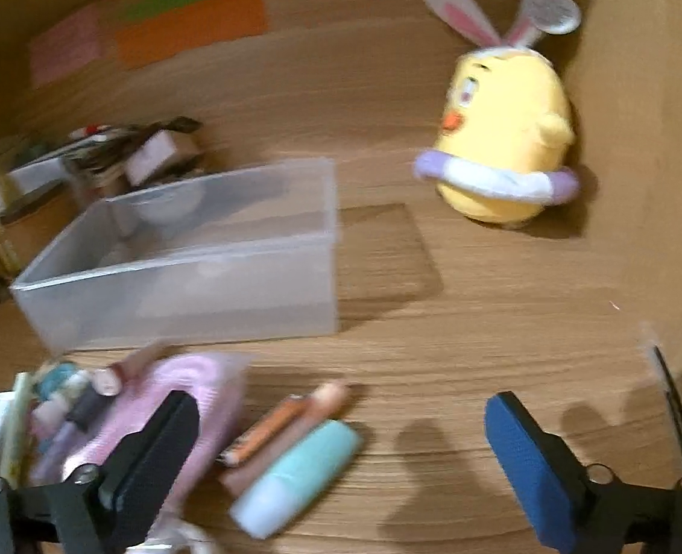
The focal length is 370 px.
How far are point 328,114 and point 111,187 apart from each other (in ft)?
0.91

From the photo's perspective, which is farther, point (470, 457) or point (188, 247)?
point (188, 247)

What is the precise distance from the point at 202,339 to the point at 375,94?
33.3 cm

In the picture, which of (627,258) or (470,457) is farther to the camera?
(627,258)

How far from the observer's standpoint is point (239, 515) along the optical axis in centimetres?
13.8

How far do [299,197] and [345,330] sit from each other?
0.15 metres

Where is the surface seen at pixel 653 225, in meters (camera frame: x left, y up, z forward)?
(-0.234, 0.043, 0.204)

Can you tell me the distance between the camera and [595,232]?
0.30m

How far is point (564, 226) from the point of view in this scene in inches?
13.46

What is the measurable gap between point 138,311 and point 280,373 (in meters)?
0.11

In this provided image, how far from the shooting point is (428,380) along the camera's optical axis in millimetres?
209

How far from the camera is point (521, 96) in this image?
259 mm

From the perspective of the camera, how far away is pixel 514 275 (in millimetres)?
284

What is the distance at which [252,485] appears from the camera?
150 mm

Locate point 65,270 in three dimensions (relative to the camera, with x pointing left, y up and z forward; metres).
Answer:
(0.253, 0.010, 0.274)

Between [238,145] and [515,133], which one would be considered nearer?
[515,133]

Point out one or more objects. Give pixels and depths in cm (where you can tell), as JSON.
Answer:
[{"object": "pink pouch", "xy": [213, 381], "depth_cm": 17.5}, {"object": "yellow plush chick", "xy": [503, 136], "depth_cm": 27.4}, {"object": "mint bottle", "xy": [299, 474], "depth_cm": 15.2}, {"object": "orange tube", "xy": [278, 422], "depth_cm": 17.4}, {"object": "clear box", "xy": [179, 293]}]

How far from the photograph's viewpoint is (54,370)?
21.7 centimetres
